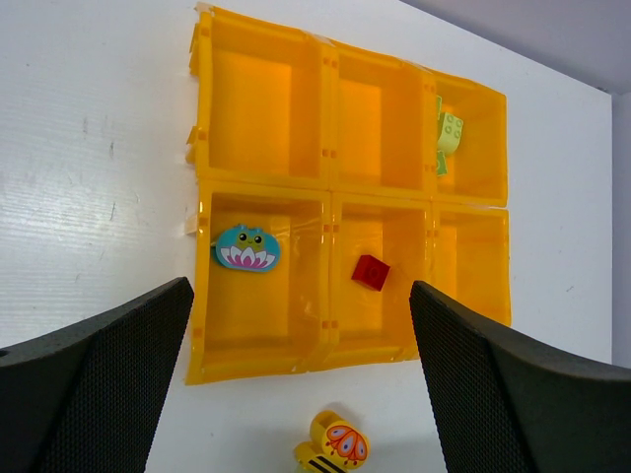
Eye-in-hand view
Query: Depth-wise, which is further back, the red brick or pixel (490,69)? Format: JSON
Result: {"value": "pixel (490,69)"}
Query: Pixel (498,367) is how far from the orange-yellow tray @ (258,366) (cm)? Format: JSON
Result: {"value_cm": 30.6}
